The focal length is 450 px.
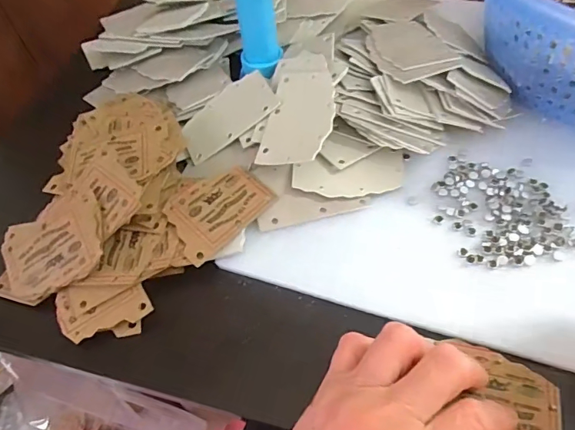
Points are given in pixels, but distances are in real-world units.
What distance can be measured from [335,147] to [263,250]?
3.93 inches

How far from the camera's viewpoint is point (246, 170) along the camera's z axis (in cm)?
35.0

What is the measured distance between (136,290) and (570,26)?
33.1cm

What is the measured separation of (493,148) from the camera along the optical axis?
355 millimetres

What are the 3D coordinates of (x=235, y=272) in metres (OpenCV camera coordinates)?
(-0.036, 0.040, 0.318)

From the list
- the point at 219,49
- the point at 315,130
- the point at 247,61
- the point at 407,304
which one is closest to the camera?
the point at 407,304

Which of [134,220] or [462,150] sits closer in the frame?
[134,220]

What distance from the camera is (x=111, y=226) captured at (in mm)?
313

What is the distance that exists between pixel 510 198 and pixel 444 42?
5.80 inches

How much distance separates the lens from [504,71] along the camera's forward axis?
14.61 inches

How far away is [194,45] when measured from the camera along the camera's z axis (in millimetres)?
443

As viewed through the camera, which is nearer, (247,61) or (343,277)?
(343,277)

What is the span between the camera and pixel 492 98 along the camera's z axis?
353 millimetres

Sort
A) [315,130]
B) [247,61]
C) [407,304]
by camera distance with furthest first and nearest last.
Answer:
[247,61] > [315,130] > [407,304]

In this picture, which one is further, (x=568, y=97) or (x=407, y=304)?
(x=568, y=97)

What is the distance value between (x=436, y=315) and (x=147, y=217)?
0.207 metres

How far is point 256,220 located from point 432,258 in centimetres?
12.6

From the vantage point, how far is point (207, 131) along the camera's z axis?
37.9cm

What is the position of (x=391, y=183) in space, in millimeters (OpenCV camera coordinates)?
(79, -23, 342)

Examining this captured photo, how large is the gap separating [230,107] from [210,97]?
0.028m

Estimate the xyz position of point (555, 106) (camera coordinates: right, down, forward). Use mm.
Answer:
(206, -84, 349)

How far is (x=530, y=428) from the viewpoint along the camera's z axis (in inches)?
9.81

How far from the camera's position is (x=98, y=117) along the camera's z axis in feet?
1.277
